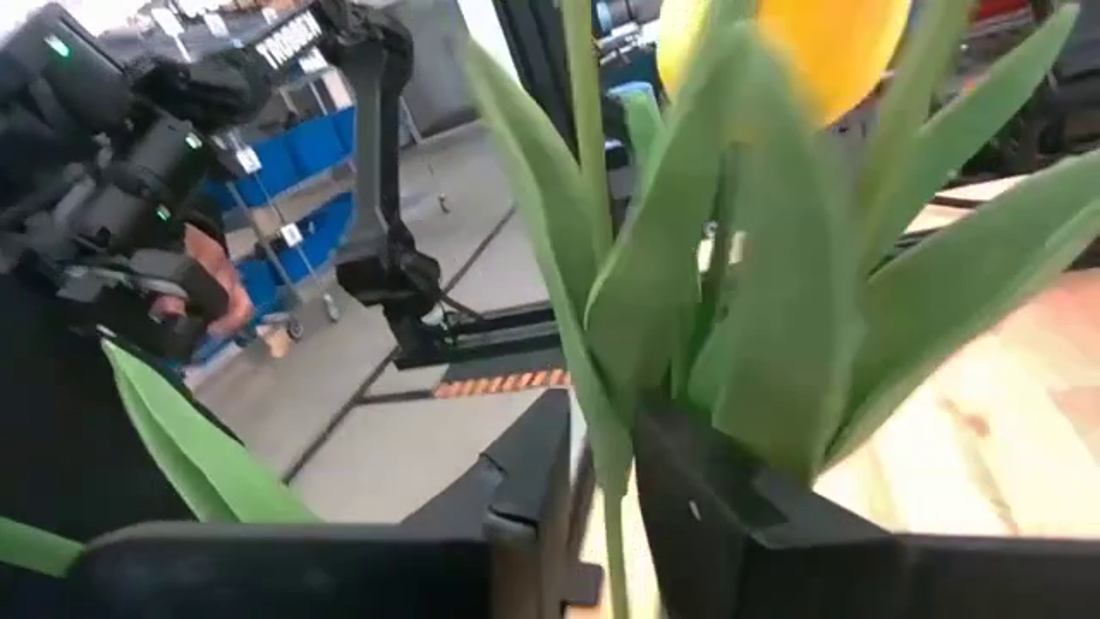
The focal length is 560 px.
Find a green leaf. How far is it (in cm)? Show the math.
Position in the image: (959, 281)
Opposite edges: (914, 247), (983, 328)
Size in the image = sqrt((983 - 914)^2 + (328 - 247)^2) = 106 px
Physical size: about 1.3 cm
Depth = focal length * physical size / size in the image = 560 * 1.3 / 106 = 6.9 cm
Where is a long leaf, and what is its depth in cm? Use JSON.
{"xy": [788, 341], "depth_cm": 7.7}
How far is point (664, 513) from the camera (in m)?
0.085
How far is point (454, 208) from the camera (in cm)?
434.7
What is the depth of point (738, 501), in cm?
6.4
